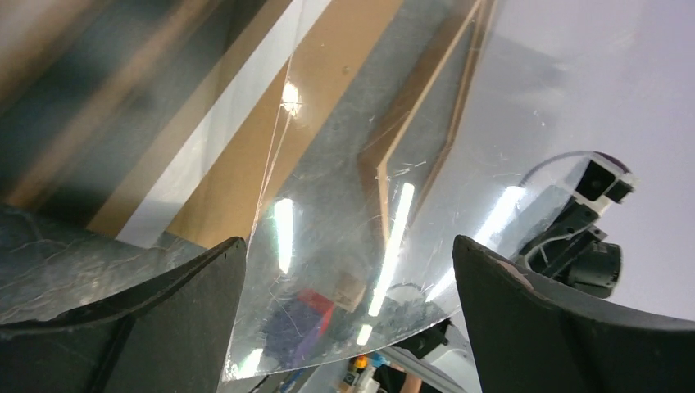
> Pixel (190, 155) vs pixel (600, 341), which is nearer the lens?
pixel (600, 341)
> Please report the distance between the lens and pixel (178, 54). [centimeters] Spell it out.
ten centimetres
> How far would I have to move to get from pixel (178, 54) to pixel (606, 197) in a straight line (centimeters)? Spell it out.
forty-five centimetres
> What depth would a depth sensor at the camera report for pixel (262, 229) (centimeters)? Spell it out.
twenty centimetres
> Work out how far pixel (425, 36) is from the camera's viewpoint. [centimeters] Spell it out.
thirty-three centimetres
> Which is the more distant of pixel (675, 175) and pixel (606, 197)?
pixel (675, 175)
